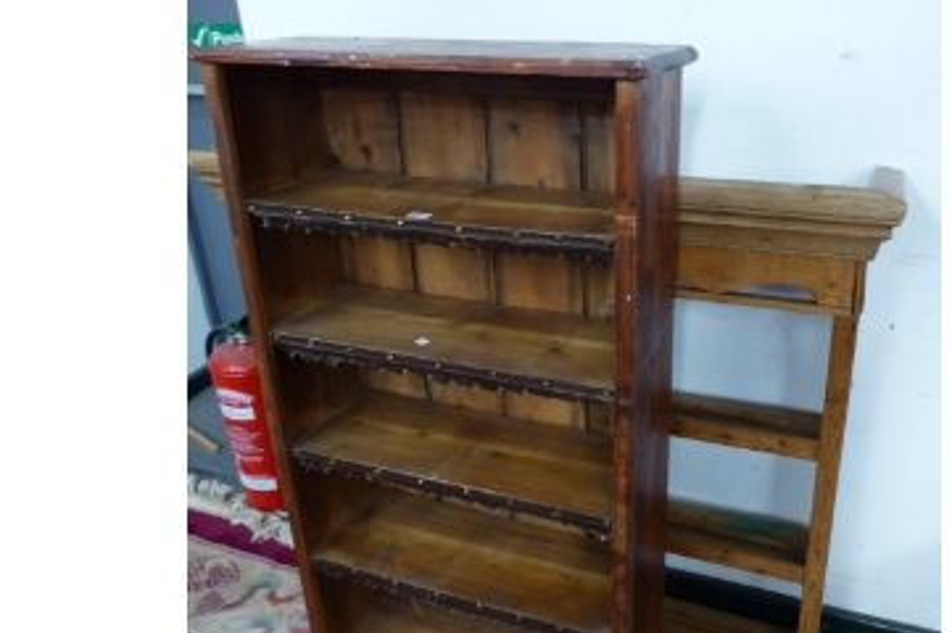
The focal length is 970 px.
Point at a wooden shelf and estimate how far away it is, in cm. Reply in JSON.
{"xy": [446, 212], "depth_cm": 163.2}
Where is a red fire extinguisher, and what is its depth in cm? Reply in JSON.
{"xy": [243, 415], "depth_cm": 267.9}
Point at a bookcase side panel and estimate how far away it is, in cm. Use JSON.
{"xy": [639, 399], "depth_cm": 160.8}
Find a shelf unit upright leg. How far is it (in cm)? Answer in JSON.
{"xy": [824, 491], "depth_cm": 192.2}
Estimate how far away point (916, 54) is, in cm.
169.7
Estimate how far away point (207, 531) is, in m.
2.79
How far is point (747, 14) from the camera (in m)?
1.76
